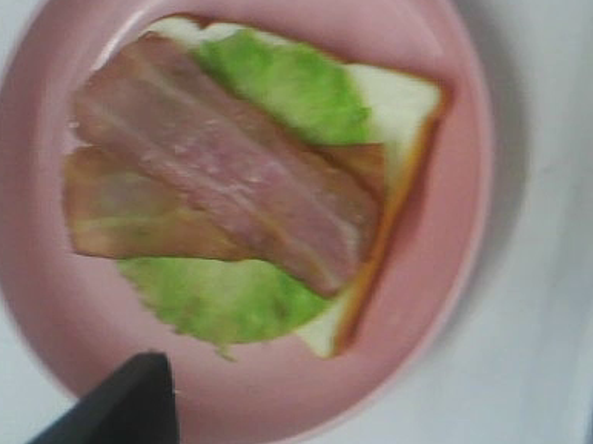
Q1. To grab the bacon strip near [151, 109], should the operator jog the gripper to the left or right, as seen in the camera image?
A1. Left.

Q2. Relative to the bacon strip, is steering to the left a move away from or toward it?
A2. Toward.

